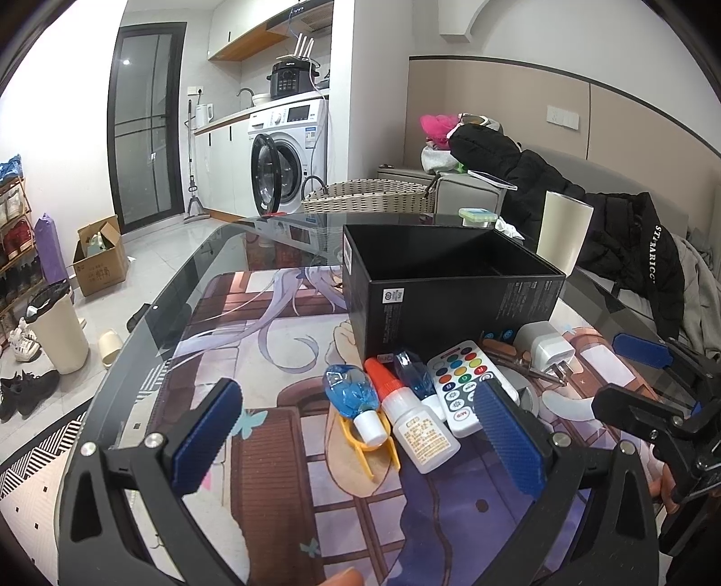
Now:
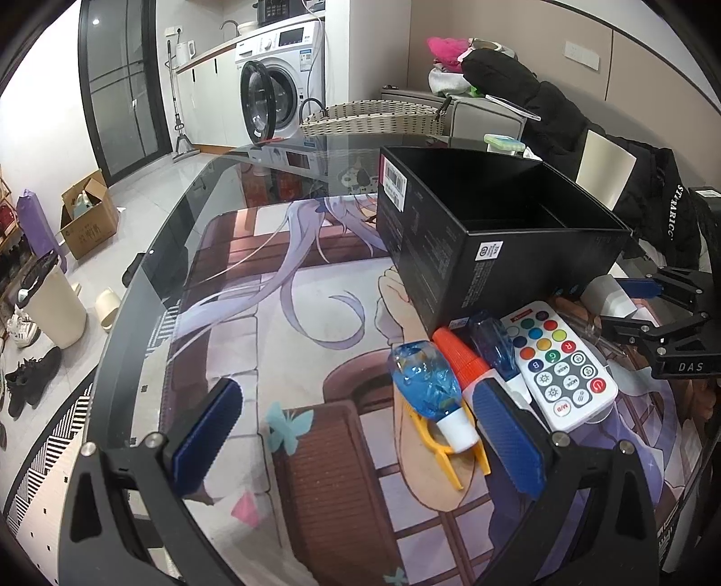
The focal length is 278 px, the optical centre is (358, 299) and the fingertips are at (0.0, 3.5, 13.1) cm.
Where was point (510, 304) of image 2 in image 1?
[435, 343]
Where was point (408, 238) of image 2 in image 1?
[353, 295]
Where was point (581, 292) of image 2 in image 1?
[514, 336]
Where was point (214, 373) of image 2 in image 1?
[201, 381]
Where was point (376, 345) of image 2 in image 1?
[322, 372]
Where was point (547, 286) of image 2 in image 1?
[472, 328]
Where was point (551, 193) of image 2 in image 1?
[497, 254]
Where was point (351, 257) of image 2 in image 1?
[317, 312]
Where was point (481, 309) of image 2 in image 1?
[406, 347]
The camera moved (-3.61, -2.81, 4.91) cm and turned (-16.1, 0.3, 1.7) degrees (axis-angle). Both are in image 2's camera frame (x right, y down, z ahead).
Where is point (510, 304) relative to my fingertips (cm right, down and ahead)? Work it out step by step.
Same point in image 1: (435, 343)
Lens distortion: too large to triangulate
Depth ≈ 14.8 cm
Right of the camera ≈ 9.1 cm
Down from the camera ≈ 0.2 cm
Offset = (right, down, depth) - fingertips = (9.1, 0.2, 14.8) - (0.0, 3.5, 13.1) = (9.1, -3.3, 1.7) cm
Is that point where the fingertips would close? no
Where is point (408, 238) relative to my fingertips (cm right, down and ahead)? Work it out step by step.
Same point in image 1: (353, 295)
Lens distortion: small
Corrected for the turn = (353, 295) rotated by (16.1, -0.3, -1.7) degrees = (350, 215)
Shift in x = 350 - 408 = -58 px
Pixels from centre = 350 - 358 = -8 px
Depth = (focal length × move right - pixels from centre × move ahead) / shift = (278 × (-3.61) - (-8) × 4.91) / (-58) = (-1003.58 - (-39.28)) / (-58) = -964.3 / (-58) = 16.6 cm
Right of the camera ≈ 3.1 cm
Down from the camera ≈ -3.8 cm
Offset = (right, down, depth) - fingertips = (3.1, -3.8, 16.6) - (0.0, 3.5, 13.1) = (3.1, -7.3, 3.5) cm
Is that point where the fingertips would close? no
